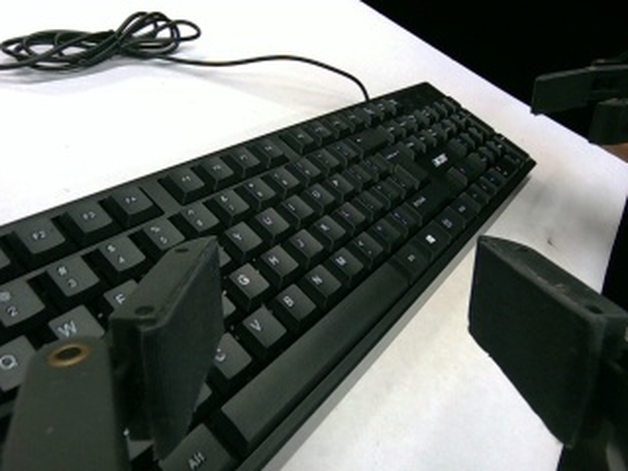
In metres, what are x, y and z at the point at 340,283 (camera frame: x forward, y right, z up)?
(0.194, 0.012, -0.022)

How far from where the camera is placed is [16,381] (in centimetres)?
12.4

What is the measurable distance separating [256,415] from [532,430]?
5.39 inches

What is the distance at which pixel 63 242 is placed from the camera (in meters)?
0.16

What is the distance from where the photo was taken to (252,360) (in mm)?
155

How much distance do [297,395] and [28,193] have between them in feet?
0.50

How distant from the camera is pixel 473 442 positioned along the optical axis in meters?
0.18

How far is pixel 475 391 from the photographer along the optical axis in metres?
0.20

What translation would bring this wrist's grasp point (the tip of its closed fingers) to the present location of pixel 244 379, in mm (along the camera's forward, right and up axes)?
(40, -35, -45)

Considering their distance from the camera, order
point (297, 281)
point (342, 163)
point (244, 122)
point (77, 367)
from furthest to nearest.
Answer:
point (244, 122) → point (342, 163) → point (297, 281) → point (77, 367)

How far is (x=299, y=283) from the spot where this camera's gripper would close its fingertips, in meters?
0.08

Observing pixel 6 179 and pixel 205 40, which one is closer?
pixel 6 179

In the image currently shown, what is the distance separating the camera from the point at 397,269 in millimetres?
216

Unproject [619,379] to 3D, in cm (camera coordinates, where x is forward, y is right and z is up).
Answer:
(6.3, 4.5, -2.1)

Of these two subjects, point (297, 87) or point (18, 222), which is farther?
point (297, 87)

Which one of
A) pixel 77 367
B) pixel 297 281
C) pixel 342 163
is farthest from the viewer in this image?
pixel 342 163

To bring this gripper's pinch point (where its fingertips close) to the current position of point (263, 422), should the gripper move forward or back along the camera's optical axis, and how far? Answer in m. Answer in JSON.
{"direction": "forward", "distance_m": 0.030}

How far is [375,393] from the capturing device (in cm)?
18.5

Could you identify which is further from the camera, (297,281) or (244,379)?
(297,281)

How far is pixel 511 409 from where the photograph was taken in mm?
203

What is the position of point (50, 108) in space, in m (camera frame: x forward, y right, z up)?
(0.237, -0.148, 0.071)

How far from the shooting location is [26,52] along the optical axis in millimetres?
252

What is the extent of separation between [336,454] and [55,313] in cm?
11.3

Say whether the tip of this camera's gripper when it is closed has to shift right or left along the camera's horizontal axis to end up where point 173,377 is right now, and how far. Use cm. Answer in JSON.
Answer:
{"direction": "left", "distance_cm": 3.3}

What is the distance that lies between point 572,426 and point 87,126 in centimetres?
25.7

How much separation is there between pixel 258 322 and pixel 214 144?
141 mm

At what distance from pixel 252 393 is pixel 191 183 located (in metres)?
0.10
